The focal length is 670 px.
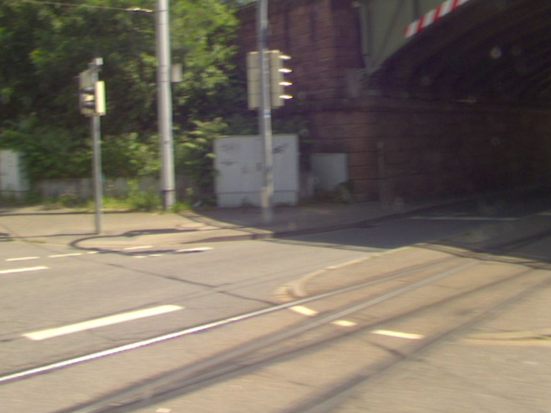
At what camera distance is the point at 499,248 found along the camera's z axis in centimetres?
958

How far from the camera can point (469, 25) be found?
17.1 meters

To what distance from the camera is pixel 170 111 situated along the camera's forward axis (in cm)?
1585

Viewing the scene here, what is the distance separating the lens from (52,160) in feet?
55.3

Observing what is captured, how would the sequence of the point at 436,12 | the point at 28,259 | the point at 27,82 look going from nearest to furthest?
1. the point at 28,259
2. the point at 436,12
3. the point at 27,82

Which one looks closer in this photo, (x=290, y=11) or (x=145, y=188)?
(x=145, y=188)

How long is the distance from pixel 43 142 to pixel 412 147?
1036cm

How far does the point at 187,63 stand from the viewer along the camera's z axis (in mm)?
18474

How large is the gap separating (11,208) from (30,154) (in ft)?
6.00

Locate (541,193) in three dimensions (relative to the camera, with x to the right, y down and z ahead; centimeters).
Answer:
(836, -44, 2144)

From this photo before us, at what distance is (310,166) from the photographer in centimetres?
1919

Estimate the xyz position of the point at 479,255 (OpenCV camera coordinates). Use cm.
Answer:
(268, 61, 902)

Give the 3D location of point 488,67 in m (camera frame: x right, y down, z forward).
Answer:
(7.03, -4.44, 22.10)

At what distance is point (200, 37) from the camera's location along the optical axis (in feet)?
66.6

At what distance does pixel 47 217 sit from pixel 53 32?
301 inches

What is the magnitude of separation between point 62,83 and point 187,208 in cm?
714

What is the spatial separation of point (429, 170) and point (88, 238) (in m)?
11.5

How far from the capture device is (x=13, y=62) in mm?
20184

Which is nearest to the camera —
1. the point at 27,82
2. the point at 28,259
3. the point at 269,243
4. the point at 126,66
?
the point at 28,259

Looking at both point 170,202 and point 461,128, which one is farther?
point 461,128

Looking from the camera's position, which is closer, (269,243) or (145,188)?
(269,243)

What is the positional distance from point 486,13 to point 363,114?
3.89 metres

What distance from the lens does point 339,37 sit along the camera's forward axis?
59.3 ft
